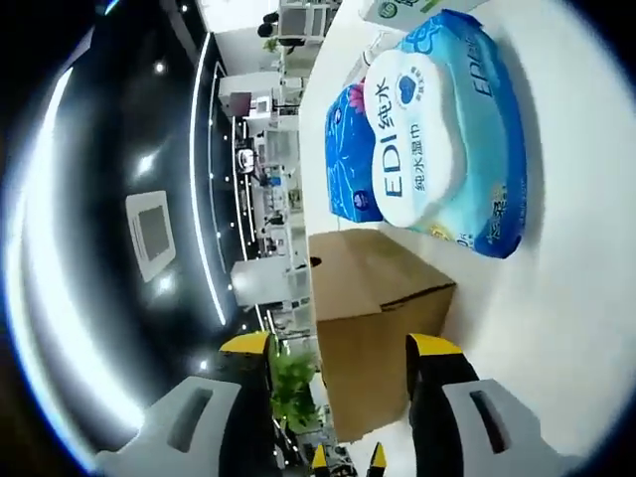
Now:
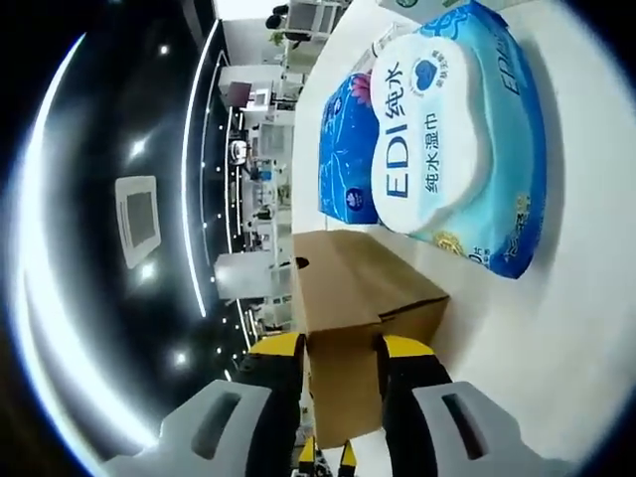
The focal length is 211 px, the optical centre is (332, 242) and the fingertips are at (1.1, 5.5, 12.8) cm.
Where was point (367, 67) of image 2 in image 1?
[360, 75]
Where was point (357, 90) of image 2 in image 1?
[353, 101]
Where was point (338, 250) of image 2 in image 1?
[350, 248]
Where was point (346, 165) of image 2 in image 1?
[351, 170]
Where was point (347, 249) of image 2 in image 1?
[358, 246]
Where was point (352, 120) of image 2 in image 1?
[352, 129]
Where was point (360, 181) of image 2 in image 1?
[364, 184]
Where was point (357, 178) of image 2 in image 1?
[361, 181]
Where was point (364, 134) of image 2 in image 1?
[363, 141]
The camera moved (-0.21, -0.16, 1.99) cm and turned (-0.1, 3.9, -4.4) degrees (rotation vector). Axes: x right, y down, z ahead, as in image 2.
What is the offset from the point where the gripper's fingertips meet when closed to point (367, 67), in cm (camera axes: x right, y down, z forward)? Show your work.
Match in image 1: (360, 75)
Lens distortion: too large to triangulate
Estimated depth ≈ 16.7 cm
Right of the camera ≈ 3.7 cm
Down from the camera ≈ -19.1 cm
From the fingertips = (right, down, depth) - fingertips = (3.7, -19.1, 16.7) - (1.1, 5.5, 12.8) = (2.6, -24.6, 3.9) cm
Is that point where the fingertips would close? no
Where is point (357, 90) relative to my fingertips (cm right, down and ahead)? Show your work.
Match in image 1: (353, 101)
Lens distortion: too large to triangulate
Estimated depth ≈ 13.8 cm
Right of the camera ≈ 2.0 cm
Down from the camera ≈ -12.4 cm
From the fingertips = (right, down, depth) - fingertips = (2.0, -12.4, 13.8) - (1.1, 5.5, 12.8) = (0.9, -17.9, 1.0) cm
Is that point where the fingertips would close? no
